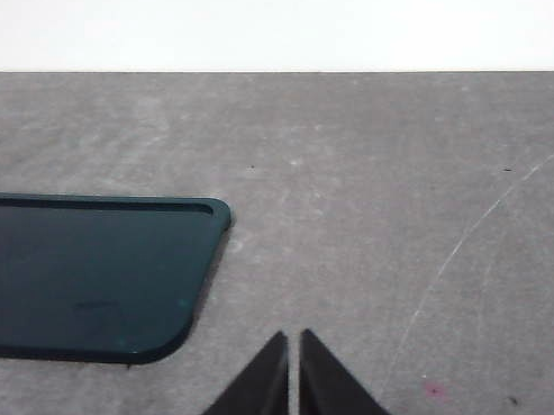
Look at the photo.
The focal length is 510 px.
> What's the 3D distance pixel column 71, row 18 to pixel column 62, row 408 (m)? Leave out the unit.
0.603
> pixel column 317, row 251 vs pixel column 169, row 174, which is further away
pixel column 169, row 174
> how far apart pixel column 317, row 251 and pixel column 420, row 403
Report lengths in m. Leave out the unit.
0.134
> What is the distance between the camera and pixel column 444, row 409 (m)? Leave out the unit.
0.238
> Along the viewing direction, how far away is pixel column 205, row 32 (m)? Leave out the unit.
0.692
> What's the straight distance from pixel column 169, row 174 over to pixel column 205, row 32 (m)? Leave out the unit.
0.310
